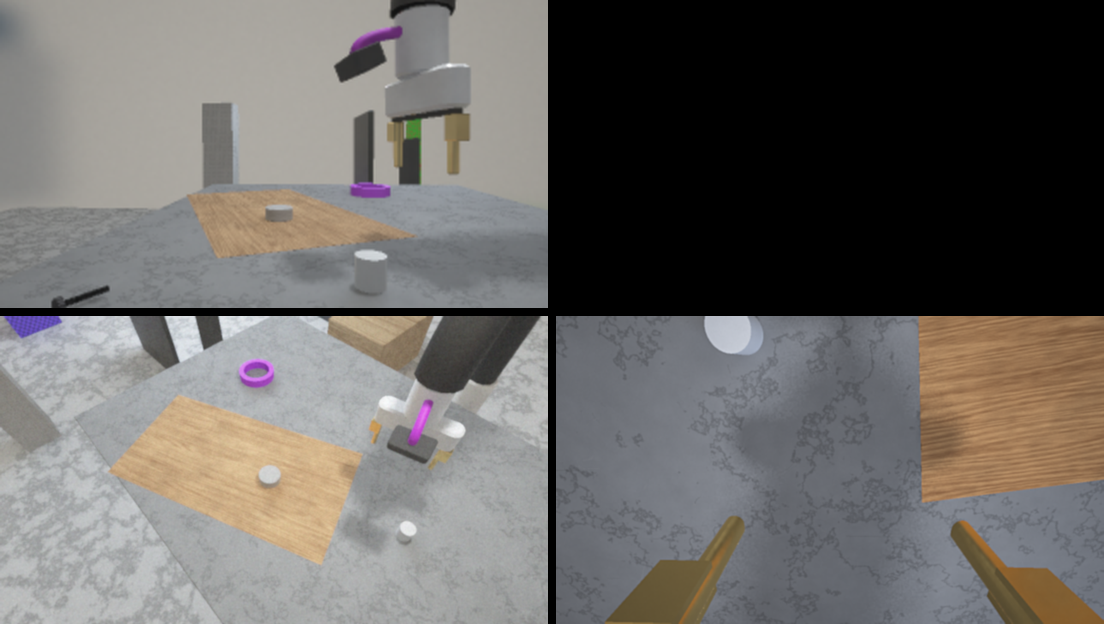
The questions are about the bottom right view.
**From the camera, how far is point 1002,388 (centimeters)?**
20.2 centimeters

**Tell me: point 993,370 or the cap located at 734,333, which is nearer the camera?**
the cap located at 734,333

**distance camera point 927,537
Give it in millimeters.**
260 millimeters

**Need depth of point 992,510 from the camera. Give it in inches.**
9.7 inches

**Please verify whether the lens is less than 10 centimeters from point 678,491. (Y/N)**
N

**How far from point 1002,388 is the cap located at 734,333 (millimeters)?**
206 millimeters

